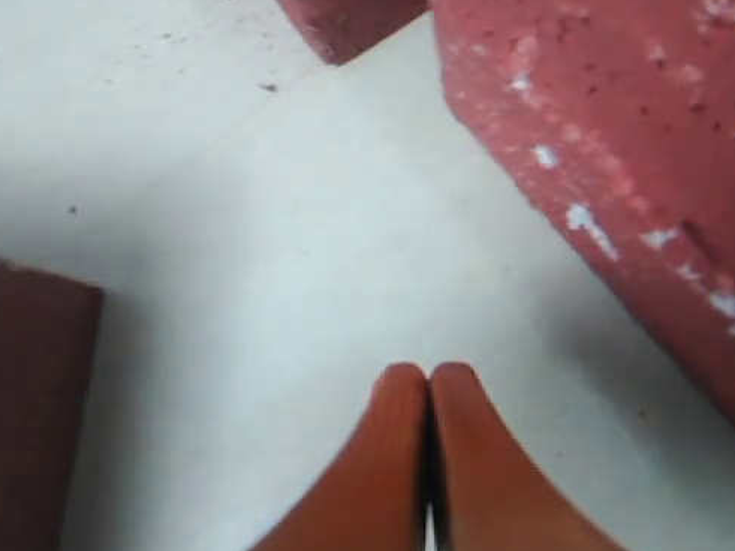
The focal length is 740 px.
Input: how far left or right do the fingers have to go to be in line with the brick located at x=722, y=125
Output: 4.5 cm right
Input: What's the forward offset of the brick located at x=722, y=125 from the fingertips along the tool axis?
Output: 1.2 cm
